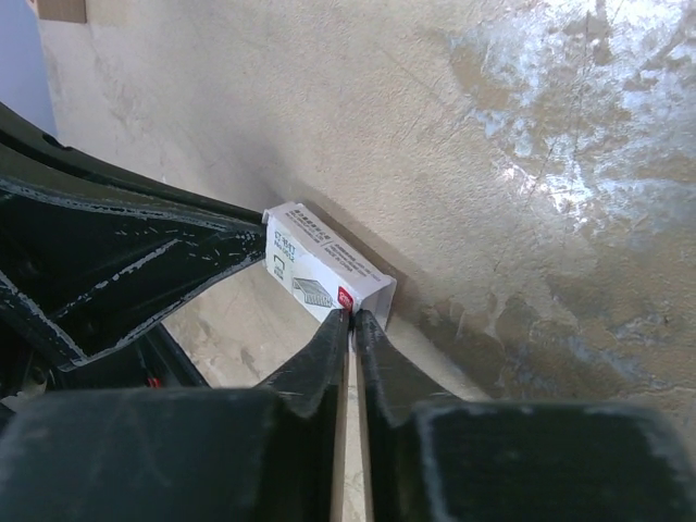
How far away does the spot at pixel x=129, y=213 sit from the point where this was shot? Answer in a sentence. The distance from the camera to the spot at pixel x=129, y=213 is 5 in.
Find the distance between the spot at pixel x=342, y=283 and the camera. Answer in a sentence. In camera coordinates, the spot at pixel x=342, y=283 has a depth of 6 in.
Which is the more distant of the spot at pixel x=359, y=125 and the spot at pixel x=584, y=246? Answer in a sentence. Of the pair the spot at pixel x=359, y=125 and the spot at pixel x=584, y=246, the one farther out is the spot at pixel x=359, y=125.
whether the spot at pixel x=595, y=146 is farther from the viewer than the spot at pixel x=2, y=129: nope
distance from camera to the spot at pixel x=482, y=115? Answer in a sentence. The scene depth at the spot at pixel x=482, y=115 is 5 in.
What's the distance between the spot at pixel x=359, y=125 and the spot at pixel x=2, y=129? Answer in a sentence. The real-world distance between the spot at pixel x=359, y=125 and the spot at pixel x=2, y=129 is approximately 4 in.
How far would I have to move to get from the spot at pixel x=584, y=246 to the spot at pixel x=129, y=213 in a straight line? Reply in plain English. Straight-line distance, the spot at pixel x=584, y=246 to the spot at pixel x=129, y=213: 5 in.
